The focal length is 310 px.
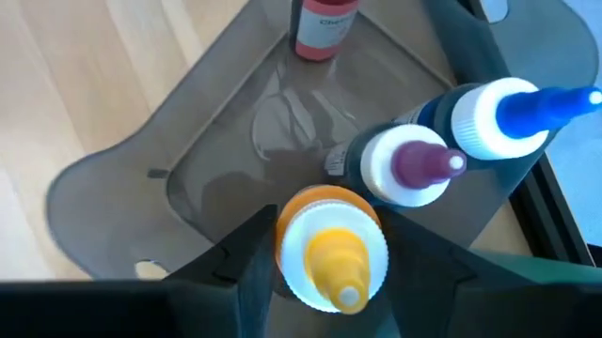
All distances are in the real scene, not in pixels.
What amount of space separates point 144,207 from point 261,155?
0.081 m

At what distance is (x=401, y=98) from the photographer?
0.199 meters

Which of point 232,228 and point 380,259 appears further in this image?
point 232,228

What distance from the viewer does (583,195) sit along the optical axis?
7.86 inches

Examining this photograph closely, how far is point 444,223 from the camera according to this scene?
0.656ft

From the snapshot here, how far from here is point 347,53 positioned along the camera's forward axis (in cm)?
20.0

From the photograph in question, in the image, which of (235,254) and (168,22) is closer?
(235,254)

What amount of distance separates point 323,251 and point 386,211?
3.5 cm

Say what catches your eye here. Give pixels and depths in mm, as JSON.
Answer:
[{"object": "yellow-capped bottle", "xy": [331, 246], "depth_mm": 72}]

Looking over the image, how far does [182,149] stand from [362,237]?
149mm

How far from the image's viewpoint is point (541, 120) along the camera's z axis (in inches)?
3.46

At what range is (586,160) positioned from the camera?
20.1 centimetres

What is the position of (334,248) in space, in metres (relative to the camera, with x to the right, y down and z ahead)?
(0.008, 0.019, 0.071)

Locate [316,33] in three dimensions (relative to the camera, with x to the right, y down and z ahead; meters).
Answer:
(0.009, -0.068, 0.154)

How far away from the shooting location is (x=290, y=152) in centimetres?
19.7

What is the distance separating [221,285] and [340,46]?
7.06 inches

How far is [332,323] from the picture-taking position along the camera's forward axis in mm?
195

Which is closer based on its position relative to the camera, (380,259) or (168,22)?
(380,259)
